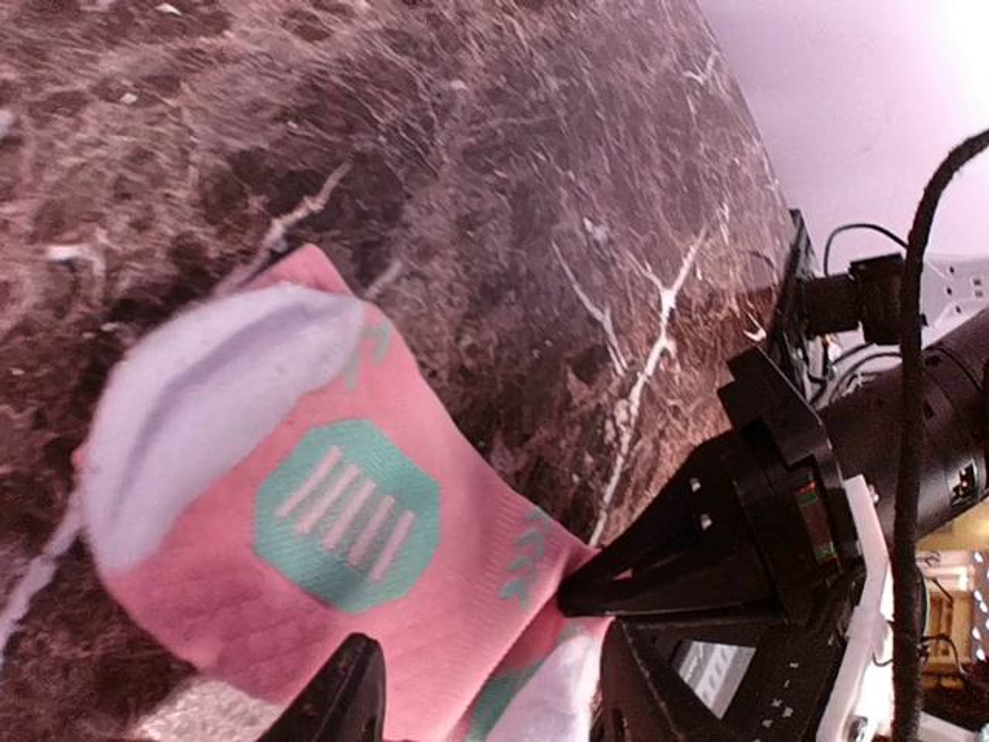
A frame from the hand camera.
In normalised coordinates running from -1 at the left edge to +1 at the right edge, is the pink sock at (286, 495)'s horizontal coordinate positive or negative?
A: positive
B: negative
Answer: B
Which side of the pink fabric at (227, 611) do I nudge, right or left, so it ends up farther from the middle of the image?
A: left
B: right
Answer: B
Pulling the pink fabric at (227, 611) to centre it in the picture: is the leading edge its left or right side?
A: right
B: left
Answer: A
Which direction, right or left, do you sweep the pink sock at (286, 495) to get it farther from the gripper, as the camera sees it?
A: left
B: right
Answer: A
